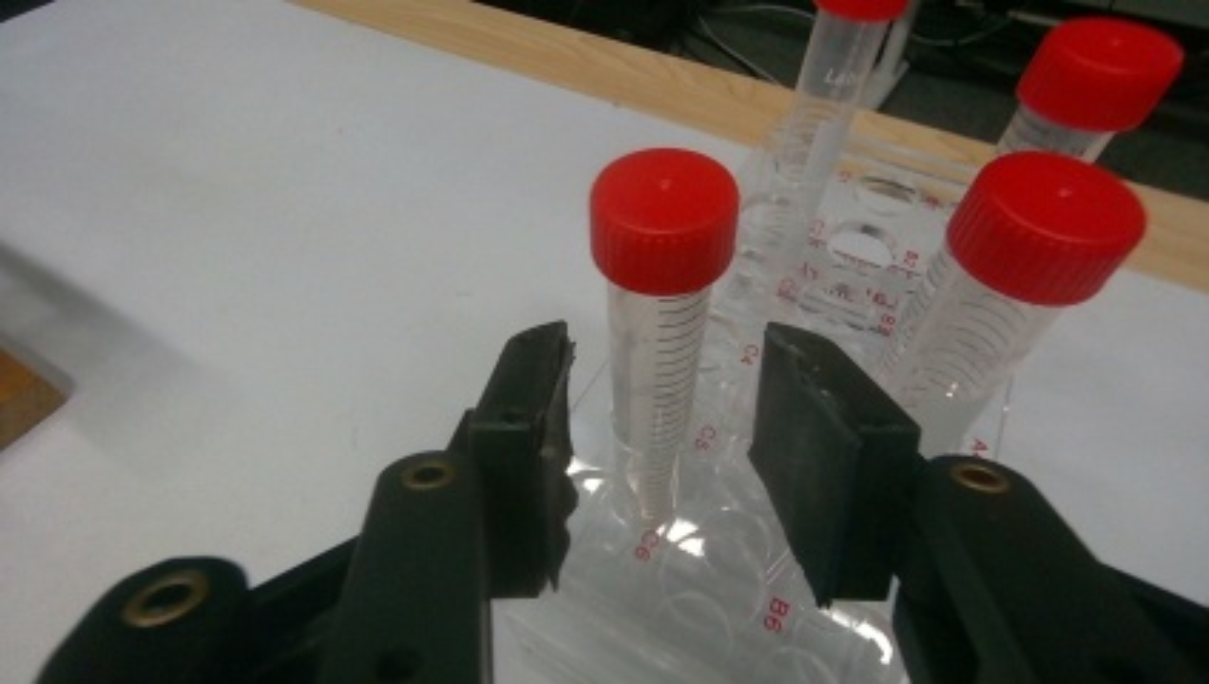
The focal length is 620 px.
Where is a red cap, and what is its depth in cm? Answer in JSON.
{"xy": [665, 192], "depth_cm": 8.4}
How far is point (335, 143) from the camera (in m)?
0.313
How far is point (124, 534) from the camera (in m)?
0.187
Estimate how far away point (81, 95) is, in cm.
34.7
